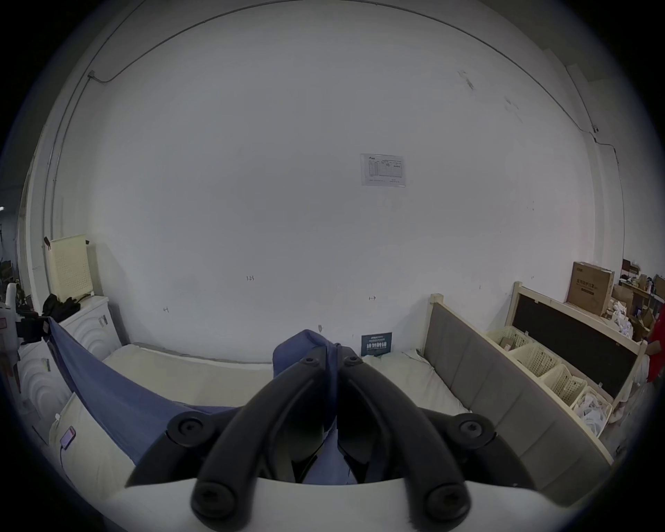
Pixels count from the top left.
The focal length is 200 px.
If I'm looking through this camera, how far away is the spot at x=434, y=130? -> about 833 mm
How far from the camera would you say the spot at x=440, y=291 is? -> about 1016 mm
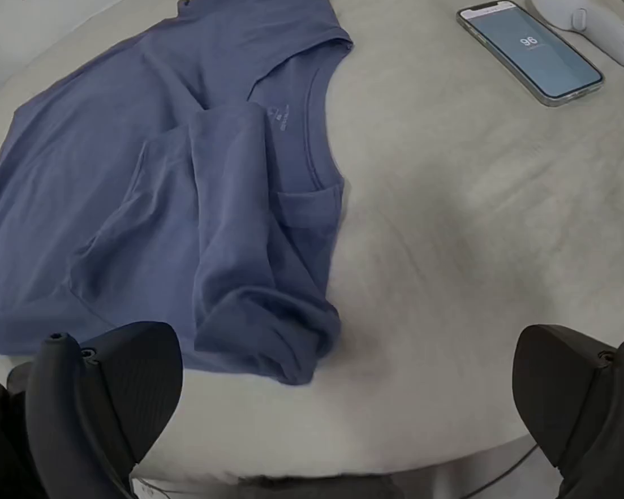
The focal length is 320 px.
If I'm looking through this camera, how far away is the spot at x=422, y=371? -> about 141 mm
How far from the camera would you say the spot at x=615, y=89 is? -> about 153 mm
